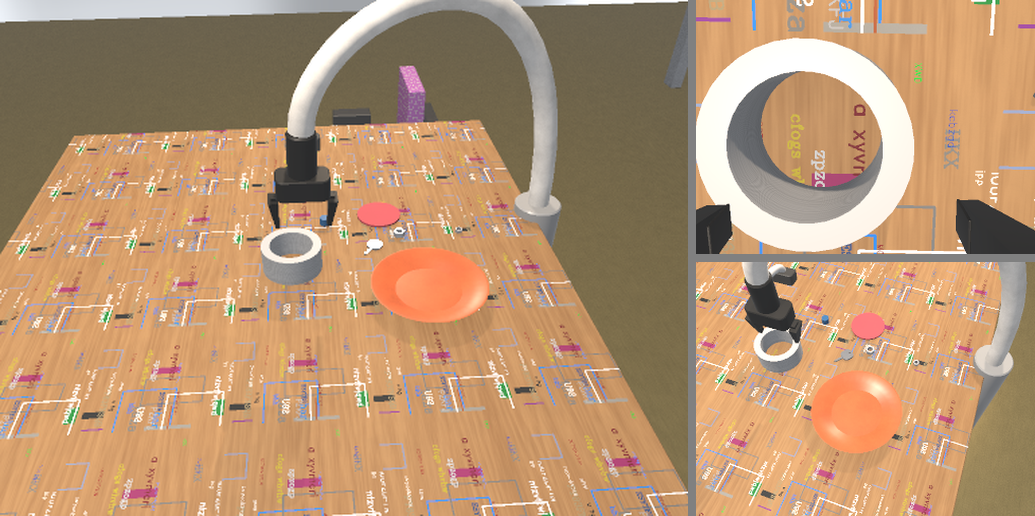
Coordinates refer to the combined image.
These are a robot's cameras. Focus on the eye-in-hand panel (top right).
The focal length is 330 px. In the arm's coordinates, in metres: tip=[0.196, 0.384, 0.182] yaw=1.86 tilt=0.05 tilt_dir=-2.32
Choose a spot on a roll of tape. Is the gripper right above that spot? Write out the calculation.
Roll of tape: at (769, 189)
Spot straight below the gripper: (859, 146)
Gap right in the image ≈ -0.049 m
Gap up in the image ≈ -0.017 m
Image right, in the arm's axes = (cos(yaw), sin(yaw)) = (cos(1.86), sin(1.86)) = (-0.285, 0.958)
Image up, in the arm's axes = (-sin(yaw), cos(yaw)) = (-0.958, -0.285)
Move = gap right × image right + gap up × image up = -0.049 × (-0.285, 0.958) + (-0.017) × (-0.958, -0.285) = (0.030, -0.042) m
New position = tip + move = (0.196, 0.384) + (0.030, -0.042) = (0.226, 0.342) m
Distance to move = √(0.030² + (-0.042)²) = 0.052 m
Lined up (within 0.02 m)? 0.052 ≥ 0.02, so no
